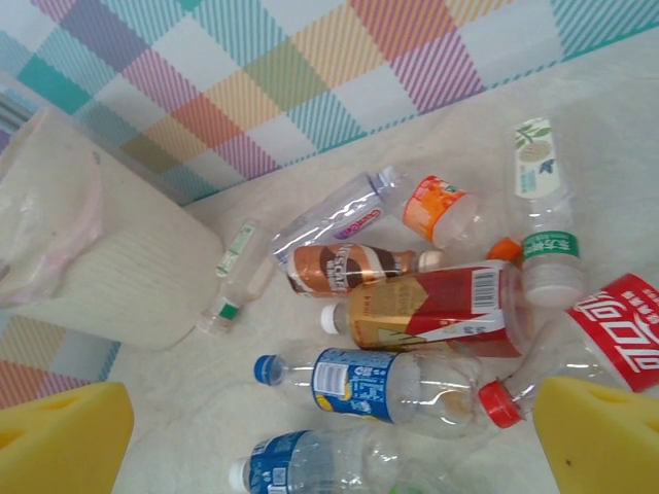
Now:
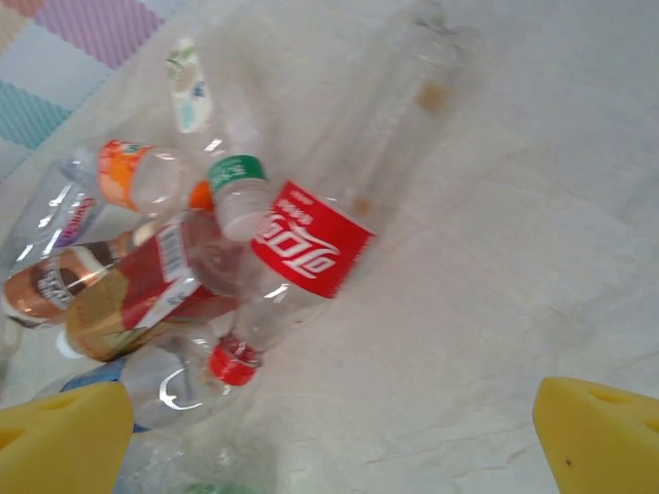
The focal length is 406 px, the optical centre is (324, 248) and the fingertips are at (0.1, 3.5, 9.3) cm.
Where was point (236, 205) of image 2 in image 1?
[553, 274]
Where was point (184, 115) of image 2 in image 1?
[523, 182]
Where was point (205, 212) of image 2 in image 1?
[514, 267]
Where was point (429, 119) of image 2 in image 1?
out of view
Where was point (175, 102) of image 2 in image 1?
[517, 168]
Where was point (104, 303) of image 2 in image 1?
[395, 304]
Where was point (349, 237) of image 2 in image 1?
out of view
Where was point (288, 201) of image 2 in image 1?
[634, 294]
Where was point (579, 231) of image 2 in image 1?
out of view
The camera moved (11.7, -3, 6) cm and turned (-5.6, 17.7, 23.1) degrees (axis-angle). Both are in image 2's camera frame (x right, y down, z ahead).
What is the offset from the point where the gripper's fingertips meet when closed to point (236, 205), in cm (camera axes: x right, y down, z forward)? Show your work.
In image 1: (553, 274)
Lens distortion: small
With the camera's turn undone = (553, 274) rotated by (5.6, -17.7, -23.1) degrees = (398, 175)
Parallax in x = 398 - 236 = 162 px
Pixels from centre = 398 - 324 = 74 px
Depth = (focal length * move right - pixels from centre * move ahead) / parallax = (406 * 11.7 - 74 * 6) / 162 = (4750.2 - 444) / 162 = 4306.2 / 162 = 26.6 cm
Right of the camera = (x - centre x) * depth / focal length = (236 - 324) * 26.6 / 406 = -5.8 cm
Down from the camera = (y - centre y) * depth / focal length = (205 - 248) * 26.6 / 406 = -2.8 cm
From the fingertips = (right, down, depth) - fingertips = (-5.8, -2.8, 26.6) - (0.1, 3.5, 9.3) = (-5.9, -6.3, 17.3) cm
Between the fingers? no
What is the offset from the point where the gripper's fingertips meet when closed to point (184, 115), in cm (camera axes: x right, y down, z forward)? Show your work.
In image 1: (523, 182)
Lens distortion: small
With the camera's turn undone = (523, 182) rotated by (5.6, -17.7, -23.1) degrees = (344, 103)
Parallax in x = 344 - 184 = 160 px
Pixels from centre = 344 - 324 = 20 px
Depth = (focal length * move right - pixels from centre * move ahead) / parallax = (406 * 11.7 - 20 * 6) / 160 = (4750.2 - 120) / 160 = 4630.2 / 160 = 28.9 cm
Right of the camera = (x - centre x) * depth / focal length = (184 - 324) * 28.9 / 406 = -10.0 cm
Down from the camera = (y - centre y) * depth / focal length = (115 - 248) * 28.9 / 406 = -9.5 cm
From the fingertips = (right, down, depth) - fingertips = (-10.0, -9.5, 28.9) - (0.1, 3.5, 9.3) = (-10.1, -13.0, 19.6) cm
Between the fingers? no
